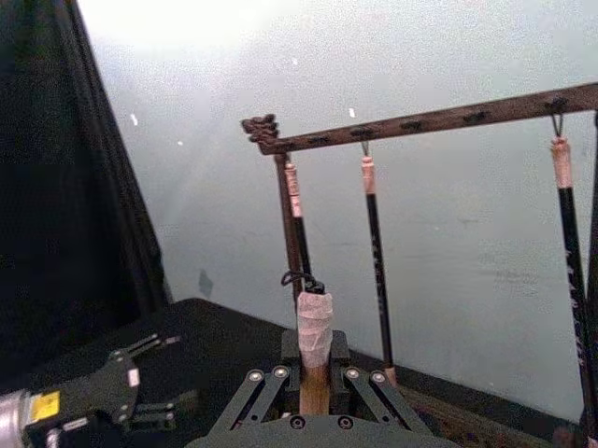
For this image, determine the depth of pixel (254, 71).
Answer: 0.565m
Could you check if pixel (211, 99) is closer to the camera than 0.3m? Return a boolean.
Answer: false
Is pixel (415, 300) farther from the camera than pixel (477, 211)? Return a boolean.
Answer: true
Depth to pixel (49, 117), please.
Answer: 0.860m
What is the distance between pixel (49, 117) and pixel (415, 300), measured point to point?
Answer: 0.903m
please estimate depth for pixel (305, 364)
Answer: 0.142m
